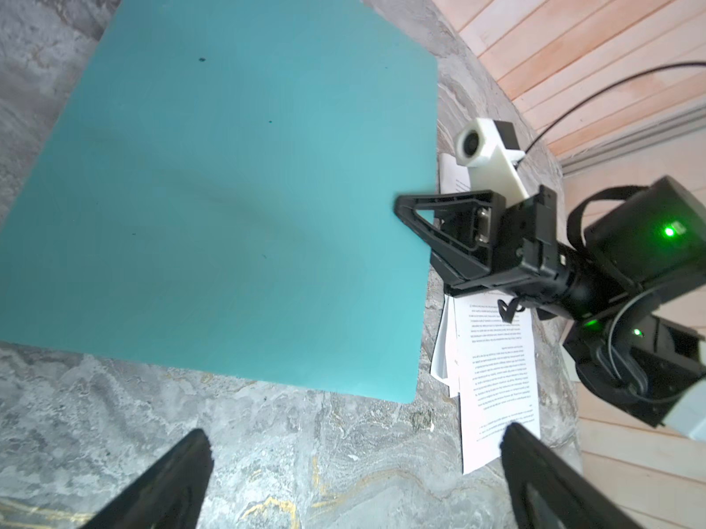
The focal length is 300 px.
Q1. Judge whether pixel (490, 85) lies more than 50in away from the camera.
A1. no

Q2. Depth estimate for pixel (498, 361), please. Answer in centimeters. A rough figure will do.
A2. Around 43cm.

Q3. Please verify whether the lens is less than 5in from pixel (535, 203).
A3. no

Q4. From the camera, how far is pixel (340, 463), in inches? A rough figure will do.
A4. Close to 10in.

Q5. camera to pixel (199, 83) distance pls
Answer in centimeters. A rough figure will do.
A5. Estimated at 18cm.

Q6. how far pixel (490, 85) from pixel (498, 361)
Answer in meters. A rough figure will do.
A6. Around 0.46m, point to point.

